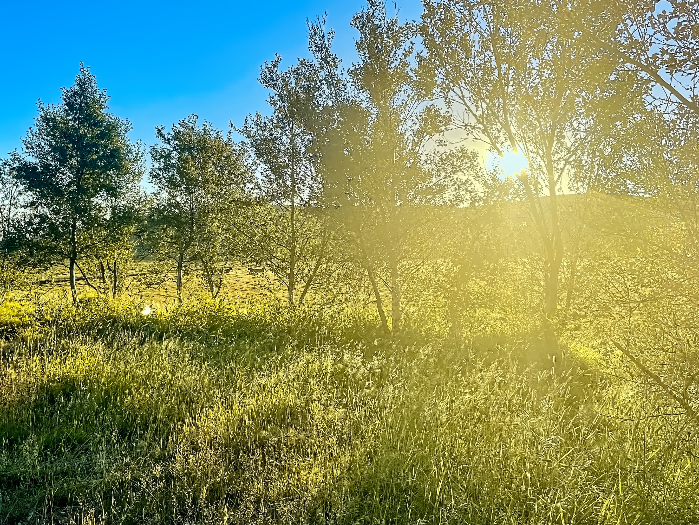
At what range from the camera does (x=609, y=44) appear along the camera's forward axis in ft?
9.49

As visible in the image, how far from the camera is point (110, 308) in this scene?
11.9 meters

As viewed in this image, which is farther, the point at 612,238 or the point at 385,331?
the point at 385,331

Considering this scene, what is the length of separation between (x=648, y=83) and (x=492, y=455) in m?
3.11

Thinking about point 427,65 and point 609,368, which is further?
point 427,65

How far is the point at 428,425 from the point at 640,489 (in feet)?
5.86

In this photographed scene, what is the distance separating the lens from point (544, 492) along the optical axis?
3.41 m

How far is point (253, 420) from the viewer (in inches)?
193

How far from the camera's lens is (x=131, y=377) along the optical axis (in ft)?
20.7

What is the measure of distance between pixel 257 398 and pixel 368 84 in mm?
6497

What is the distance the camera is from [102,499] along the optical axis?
3674mm

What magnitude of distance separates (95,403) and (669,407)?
20.6ft

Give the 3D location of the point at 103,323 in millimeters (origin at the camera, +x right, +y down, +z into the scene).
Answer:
(-6171, 1495, 10530)

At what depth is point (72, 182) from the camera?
1651cm

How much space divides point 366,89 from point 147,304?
30.7ft

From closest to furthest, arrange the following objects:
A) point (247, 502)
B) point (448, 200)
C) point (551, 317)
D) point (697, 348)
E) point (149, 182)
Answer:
1. point (697, 348)
2. point (247, 502)
3. point (551, 317)
4. point (448, 200)
5. point (149, 182)

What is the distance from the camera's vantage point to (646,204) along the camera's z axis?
10.6 ft

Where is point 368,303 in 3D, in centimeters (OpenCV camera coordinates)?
(48, 101, 1098)

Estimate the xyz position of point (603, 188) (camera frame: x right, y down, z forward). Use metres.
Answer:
(2.36, -0.70, 3.97)

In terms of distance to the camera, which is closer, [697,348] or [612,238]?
[697,348]

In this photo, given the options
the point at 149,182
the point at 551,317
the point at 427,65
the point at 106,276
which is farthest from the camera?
the point at 106,276

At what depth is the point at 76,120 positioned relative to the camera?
16.9 meters

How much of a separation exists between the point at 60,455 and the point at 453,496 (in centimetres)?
400
